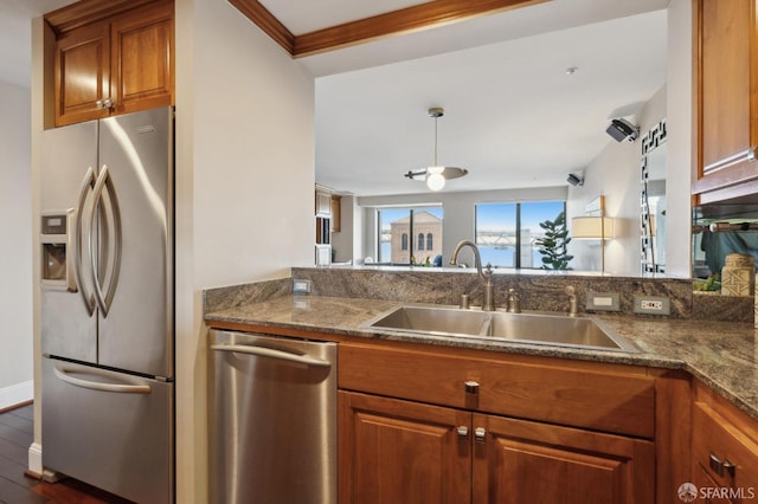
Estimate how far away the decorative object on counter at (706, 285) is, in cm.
143.5
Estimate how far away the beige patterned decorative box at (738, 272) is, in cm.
137.4
